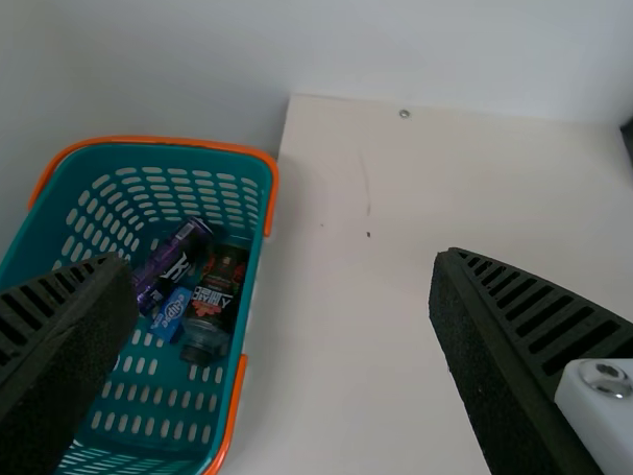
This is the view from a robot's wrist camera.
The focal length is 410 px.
Q: For this image, determine the depth of the spot at <516, 40>. [centimetres]
A: 48.1
Q: Could you estimate how far the spot at <151, 202> is from the camera (centimetres)?
A: 59.3
Q: What depth does the camera see the spot at <376, 264> at (centimetres)?
A: 47.8
Q: Which of the spot at <433, 251> and the spot at <494, 105> is the camera farther from?
A: spot at <494, 105>
Q: Does the spot at <354, 281> appear deeper in the image than the spot at <568, 164>? (Y/N)
A: N
Q: I want to know how far the spot at <354, 281> is from the spot at <151, 202>. [centimetres]
A: 32.8
